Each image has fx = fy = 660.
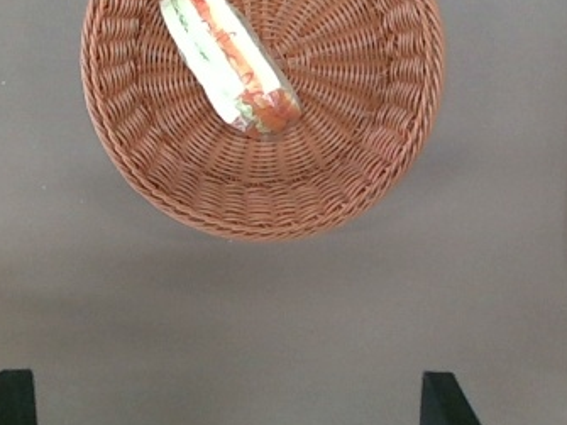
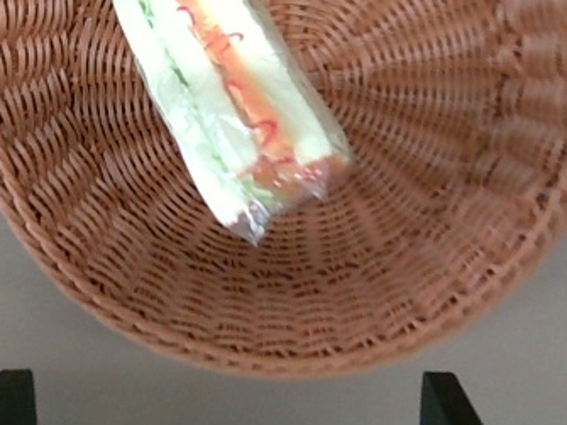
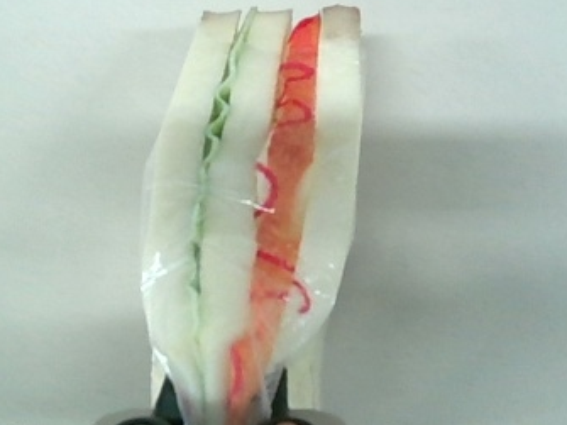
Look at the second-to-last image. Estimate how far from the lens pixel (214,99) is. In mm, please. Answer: approximately 241 mm
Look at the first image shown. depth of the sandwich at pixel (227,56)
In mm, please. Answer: approximately 475 mm
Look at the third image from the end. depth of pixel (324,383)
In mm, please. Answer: approximately 669 mm
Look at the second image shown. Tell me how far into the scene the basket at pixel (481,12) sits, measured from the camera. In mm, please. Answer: approximately 320 mm
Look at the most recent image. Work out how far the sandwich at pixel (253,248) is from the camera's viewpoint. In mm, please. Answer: approximately 140 mm
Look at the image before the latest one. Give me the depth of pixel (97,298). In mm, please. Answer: approximately 323 mm
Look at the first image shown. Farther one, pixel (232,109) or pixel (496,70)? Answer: pixel (496,70)
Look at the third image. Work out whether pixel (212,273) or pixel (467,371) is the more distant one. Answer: pixel (467,371)
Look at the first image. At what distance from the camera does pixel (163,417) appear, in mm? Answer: approximately 676 mm
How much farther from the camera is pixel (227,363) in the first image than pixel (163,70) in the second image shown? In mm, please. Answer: 402 mm
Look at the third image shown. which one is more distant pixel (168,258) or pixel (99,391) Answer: pixel (99,391)
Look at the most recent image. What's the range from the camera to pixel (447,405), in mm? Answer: approximately 259 mm
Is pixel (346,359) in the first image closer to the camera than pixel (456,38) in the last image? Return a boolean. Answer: false
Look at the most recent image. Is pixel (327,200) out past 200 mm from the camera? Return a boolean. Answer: false
